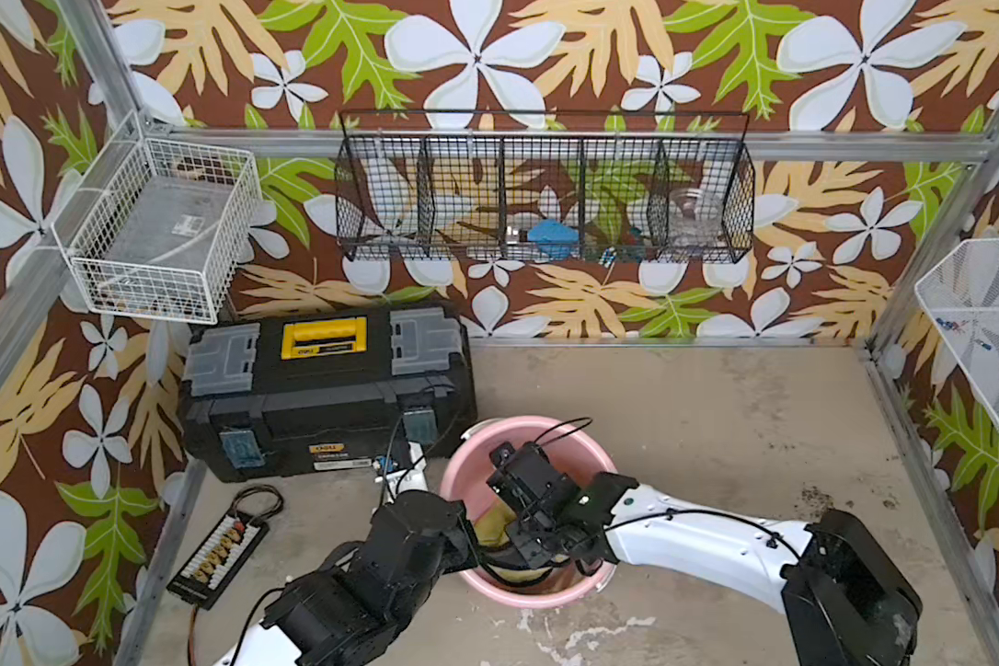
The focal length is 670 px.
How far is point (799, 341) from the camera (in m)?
1.287
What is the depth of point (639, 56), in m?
0.873
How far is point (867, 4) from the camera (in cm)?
82.4
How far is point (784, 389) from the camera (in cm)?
117.3
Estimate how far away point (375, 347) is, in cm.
97.8
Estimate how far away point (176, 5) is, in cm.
82.9
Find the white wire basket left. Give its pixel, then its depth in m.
(160, 228), 0.878 m
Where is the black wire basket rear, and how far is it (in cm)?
(445, 184), 99.2 cm
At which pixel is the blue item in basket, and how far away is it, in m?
(553, 237), 0.962 m
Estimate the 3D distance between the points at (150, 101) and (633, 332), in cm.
84.4
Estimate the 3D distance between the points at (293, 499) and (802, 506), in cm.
77.3
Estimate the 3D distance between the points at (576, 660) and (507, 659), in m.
0.090
